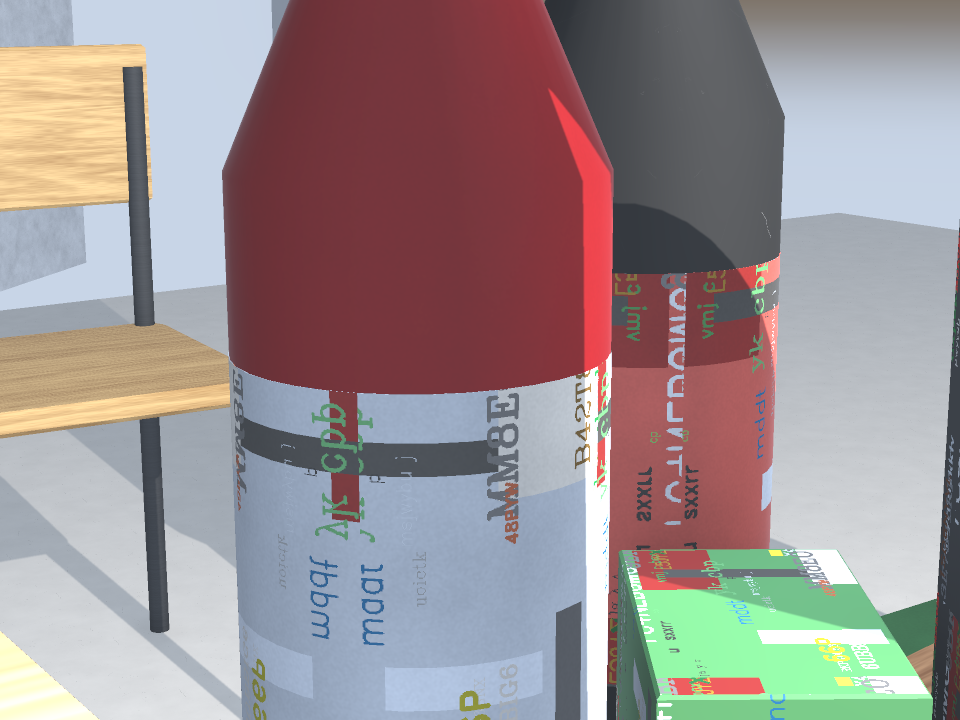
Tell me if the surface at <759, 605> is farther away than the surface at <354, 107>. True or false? true
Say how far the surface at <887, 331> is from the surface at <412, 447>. I get 438 cm.
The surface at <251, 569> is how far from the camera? 32 cm, roughly.
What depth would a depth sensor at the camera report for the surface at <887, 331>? It's 453 cm away.
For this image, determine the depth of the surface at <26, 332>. It's about 456 cm away.
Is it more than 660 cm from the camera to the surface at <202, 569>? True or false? false
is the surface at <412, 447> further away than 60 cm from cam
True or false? false
